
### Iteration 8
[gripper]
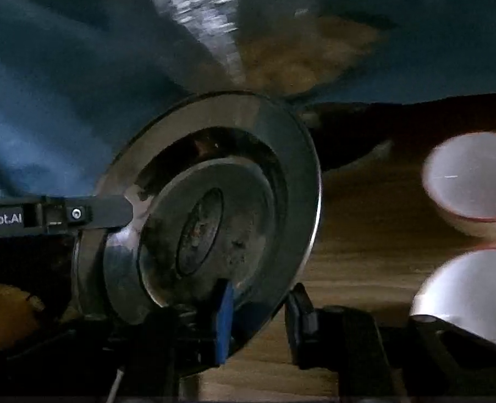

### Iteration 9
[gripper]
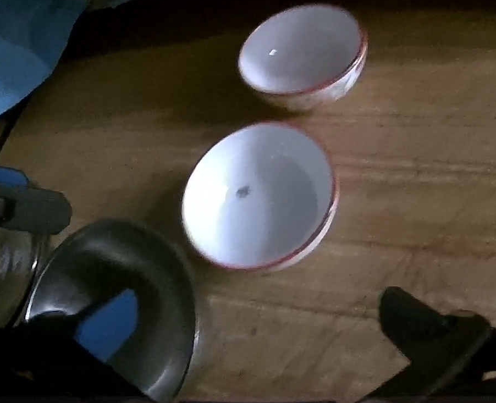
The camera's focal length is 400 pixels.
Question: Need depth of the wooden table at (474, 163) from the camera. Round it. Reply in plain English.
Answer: Roughly 0.20 metres.

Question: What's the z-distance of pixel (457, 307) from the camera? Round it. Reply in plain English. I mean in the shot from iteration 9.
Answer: Roughly 0.17 metres from the viewpoint.

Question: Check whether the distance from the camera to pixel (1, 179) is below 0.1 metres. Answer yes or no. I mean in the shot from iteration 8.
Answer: no

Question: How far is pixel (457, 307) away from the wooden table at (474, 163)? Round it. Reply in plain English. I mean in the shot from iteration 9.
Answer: That's roughly 0.08 metres.

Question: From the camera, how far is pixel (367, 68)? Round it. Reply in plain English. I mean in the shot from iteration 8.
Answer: 0.29 metres.

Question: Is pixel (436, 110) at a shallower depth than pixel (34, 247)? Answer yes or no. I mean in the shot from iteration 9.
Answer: yes

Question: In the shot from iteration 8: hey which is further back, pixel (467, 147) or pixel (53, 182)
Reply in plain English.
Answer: Pixel (53, 182) is deeper.

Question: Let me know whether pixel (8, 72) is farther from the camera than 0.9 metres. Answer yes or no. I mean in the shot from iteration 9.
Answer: no

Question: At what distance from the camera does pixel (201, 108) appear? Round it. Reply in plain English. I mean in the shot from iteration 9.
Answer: Pixel (201, 108) sits about 0.30 metres away.

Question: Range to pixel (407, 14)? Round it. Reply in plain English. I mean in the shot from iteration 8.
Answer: It's about 0.29 metres away.

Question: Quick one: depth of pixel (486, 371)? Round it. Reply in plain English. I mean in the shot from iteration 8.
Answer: That's 0.06 metres.

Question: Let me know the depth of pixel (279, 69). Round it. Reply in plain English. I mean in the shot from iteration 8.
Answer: Its depth is about 0.30 metres.

